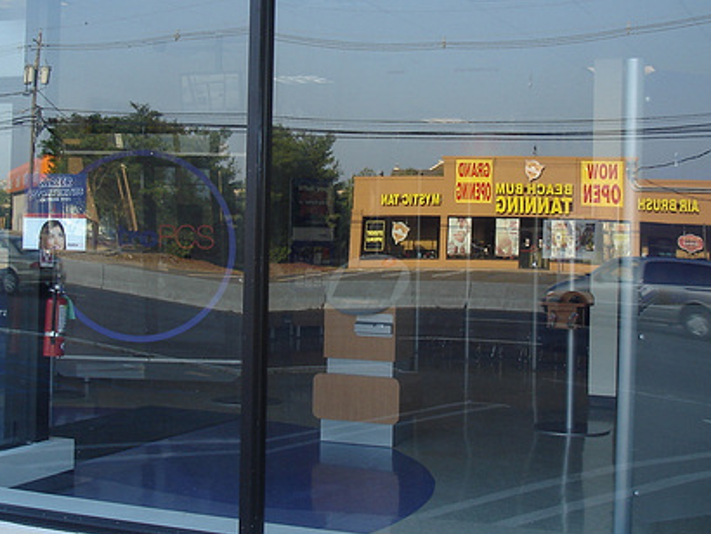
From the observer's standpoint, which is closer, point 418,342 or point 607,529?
point 607,529

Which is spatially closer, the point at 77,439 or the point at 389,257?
the point at 77,439

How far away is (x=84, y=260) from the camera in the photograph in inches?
235

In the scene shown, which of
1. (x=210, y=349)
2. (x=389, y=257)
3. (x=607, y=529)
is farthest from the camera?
(x=389, y=257)

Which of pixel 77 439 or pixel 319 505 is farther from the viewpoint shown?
pixel 77 439

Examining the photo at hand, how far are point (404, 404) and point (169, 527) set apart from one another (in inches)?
144

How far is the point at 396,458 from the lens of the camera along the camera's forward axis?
685 centimetres

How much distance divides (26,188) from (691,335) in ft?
14.2

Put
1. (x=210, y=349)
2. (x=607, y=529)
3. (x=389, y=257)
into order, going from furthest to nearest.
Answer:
(x=389, y=257) > (x=210, y=349) > (x=607, y=529)

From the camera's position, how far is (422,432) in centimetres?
751

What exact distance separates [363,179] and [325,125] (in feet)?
2.19

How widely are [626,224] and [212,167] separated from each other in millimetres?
3244

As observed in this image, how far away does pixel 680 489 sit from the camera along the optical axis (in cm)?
577

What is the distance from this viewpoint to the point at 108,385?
6701 millimetres

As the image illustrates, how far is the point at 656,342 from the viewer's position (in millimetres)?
6132

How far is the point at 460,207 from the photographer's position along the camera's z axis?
848 cm

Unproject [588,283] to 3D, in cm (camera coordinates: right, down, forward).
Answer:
(195, 14, 813)

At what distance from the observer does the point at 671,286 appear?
6.69 meters

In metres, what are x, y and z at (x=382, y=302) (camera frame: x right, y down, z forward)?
(0.21, 0.28, 7.77)

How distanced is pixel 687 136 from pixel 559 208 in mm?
1899

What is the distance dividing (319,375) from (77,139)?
249 centimetres

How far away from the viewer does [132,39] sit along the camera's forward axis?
611 centimetres

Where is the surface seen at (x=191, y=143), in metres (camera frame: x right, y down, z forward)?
(-1.01, -0.77, 5.95)
